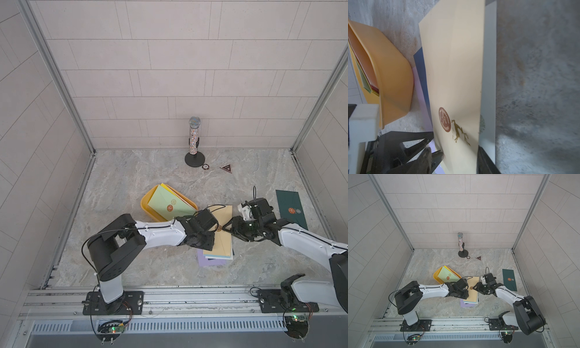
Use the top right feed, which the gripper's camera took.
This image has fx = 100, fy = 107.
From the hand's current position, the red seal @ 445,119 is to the left.
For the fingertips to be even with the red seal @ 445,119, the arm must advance 5.3 centimetres.
